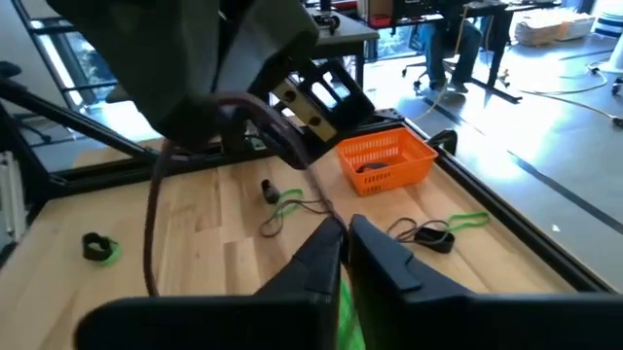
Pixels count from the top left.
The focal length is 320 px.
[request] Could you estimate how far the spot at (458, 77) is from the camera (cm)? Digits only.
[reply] 286.8
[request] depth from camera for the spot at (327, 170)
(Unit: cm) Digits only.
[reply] 61.0
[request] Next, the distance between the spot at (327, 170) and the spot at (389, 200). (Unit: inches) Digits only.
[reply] 5.5
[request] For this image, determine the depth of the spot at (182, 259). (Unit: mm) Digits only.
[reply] 451
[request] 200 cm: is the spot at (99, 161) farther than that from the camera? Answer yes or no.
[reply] No.
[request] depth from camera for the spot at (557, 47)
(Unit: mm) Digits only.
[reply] 3997
